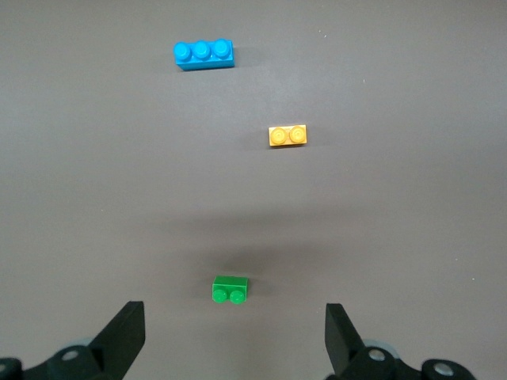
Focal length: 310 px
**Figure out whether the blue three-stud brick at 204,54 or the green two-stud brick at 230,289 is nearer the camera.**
blue three-stud brick

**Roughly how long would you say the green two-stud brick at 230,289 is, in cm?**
6.6

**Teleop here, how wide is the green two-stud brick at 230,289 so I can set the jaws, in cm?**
4.6

